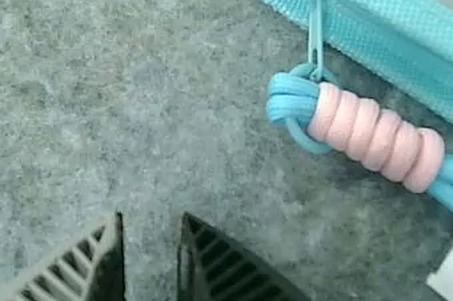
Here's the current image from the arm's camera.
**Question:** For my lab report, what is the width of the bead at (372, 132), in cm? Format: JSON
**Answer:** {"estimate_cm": 1.4}

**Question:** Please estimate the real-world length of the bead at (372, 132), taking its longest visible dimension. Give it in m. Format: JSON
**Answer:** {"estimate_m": 0.032}

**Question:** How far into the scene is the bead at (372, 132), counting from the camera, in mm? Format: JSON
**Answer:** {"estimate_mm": 139}

